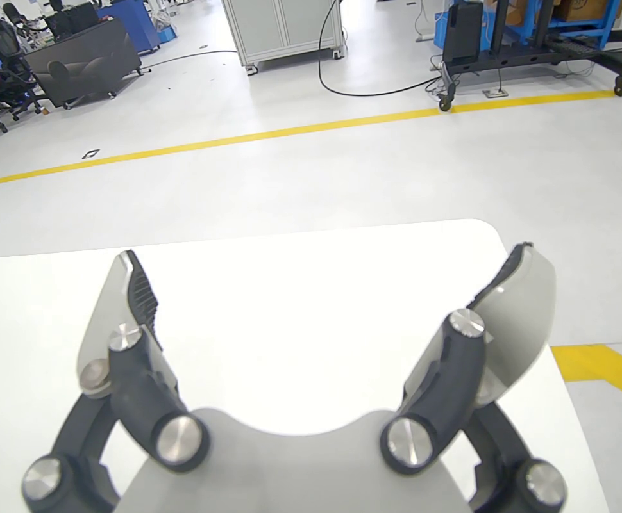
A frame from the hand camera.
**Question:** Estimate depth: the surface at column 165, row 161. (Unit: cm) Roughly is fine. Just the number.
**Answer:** 197

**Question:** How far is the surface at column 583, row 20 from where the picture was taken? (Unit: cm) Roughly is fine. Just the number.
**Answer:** 181

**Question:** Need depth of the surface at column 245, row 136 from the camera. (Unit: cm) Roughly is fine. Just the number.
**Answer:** 200

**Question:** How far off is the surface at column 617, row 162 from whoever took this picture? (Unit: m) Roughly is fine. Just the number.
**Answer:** 1.23

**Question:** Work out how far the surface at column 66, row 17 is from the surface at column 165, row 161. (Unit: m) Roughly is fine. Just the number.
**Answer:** 2.05

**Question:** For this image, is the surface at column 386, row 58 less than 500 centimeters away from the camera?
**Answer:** yep

